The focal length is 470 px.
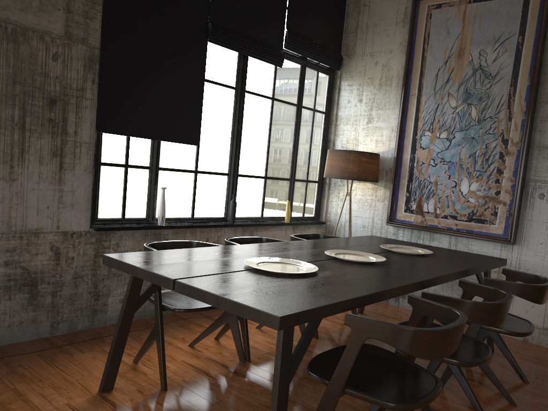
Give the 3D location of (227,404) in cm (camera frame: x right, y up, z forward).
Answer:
(-33, -131, 338)

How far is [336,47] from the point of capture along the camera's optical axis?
6.99 m

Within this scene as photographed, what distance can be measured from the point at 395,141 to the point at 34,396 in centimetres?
524

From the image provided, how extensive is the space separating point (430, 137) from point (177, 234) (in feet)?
11.4

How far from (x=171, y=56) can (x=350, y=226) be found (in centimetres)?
332

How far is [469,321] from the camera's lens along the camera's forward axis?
3944 millimetres

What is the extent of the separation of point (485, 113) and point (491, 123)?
138mm

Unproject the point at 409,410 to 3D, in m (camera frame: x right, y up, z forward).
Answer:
(0.68, -0.95, 2.38)

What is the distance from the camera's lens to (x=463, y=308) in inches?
117

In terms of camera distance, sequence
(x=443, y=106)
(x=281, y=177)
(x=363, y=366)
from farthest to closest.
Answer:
(x=281, y=177), (x=443, y=106), (x=363, y=366)

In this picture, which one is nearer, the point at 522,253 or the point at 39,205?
the point at 39,205

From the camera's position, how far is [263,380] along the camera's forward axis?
3828 millimetres

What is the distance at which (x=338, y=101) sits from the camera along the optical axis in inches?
282

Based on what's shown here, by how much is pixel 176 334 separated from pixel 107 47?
2792 mm

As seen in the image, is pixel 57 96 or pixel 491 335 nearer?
pixel 57 96

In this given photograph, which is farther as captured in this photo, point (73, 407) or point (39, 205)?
point (39, 205)

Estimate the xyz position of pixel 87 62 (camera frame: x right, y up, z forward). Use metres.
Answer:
(-1.66, 1.41, 4.22)

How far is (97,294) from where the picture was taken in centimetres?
461

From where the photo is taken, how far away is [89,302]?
4.56 metres

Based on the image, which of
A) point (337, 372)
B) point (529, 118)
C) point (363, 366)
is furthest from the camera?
point (529, 118)

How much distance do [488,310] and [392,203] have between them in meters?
3.65

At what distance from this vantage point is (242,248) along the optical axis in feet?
13.4

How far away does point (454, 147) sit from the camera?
598cm
